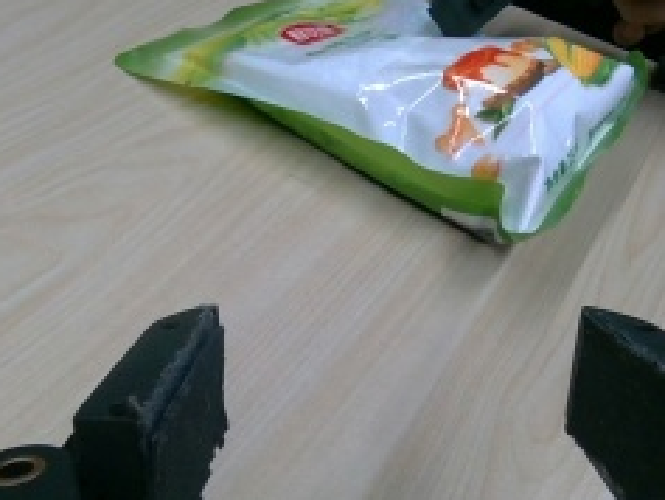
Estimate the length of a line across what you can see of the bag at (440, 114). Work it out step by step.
Real size: about 20.6 cm
Endpoints: (156, 39), (596, 156)
Size in the image = sqrt((596 - 156)^2 + (156 - 39)^2) = 455 px
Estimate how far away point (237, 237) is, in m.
0.220
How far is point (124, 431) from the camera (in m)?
0.068
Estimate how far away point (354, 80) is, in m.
0.242
